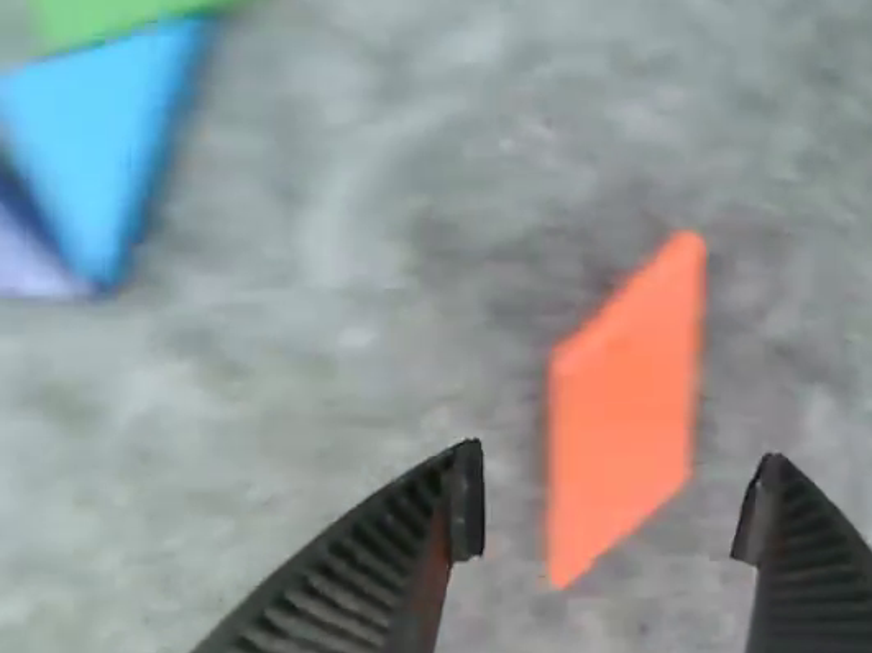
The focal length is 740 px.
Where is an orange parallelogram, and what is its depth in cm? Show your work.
Position in the image: (624, 406)
Edge pixels: (547, 404), (697, 415)
Size in the image = √((697 − 547)² + (415 − 404)²) = 150 px
Real size ≈ 3.2 cm
Distance from the camera = focal length × real size / size in the image = 740 × 3.2 / 150 = 15.8 cm
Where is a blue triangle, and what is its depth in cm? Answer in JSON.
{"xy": [99, 122], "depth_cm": 12.2}
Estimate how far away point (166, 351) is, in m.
0.141
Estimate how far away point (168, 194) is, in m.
0.133
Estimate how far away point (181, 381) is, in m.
0.142
